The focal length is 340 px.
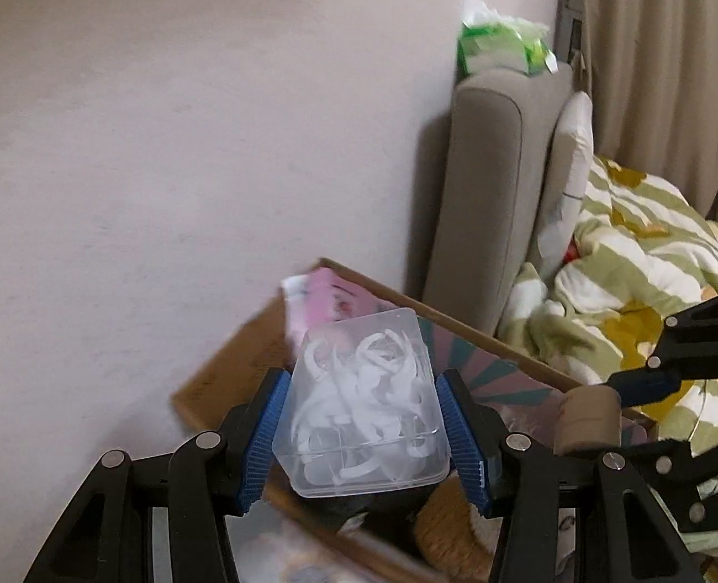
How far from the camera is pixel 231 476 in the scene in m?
0.070

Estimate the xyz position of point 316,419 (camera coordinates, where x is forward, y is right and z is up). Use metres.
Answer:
(0.106, -0.014, -0.042)

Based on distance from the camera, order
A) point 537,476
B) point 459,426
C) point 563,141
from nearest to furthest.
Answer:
point 537,476
point 459,426
point 563,141

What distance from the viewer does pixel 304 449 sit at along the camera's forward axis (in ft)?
0.335

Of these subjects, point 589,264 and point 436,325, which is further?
point 589,264

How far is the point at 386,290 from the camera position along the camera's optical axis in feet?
0.908

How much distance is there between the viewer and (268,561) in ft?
0.658

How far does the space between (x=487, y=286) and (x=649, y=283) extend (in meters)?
0.381

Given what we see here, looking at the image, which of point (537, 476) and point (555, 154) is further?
point (555, 154)

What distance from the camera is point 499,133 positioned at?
0.337 meters

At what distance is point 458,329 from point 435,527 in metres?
0.146

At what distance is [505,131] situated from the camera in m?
0.333

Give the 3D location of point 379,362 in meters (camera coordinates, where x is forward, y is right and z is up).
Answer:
(0.118, 0.007, -0.025)

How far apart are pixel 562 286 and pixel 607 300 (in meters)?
0.096

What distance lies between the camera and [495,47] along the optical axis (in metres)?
0.354

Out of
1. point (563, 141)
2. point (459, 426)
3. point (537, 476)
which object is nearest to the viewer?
point (537, 476)

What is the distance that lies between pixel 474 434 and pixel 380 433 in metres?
0.032

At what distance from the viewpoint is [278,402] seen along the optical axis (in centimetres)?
10.7

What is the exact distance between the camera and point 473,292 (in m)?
0.461

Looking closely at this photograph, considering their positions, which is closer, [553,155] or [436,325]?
[436,325]

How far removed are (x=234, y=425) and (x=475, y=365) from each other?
20.4cm

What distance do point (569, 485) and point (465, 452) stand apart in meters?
0.031

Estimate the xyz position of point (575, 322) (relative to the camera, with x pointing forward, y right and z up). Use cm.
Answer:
(47.4, 35.4, -4.9)
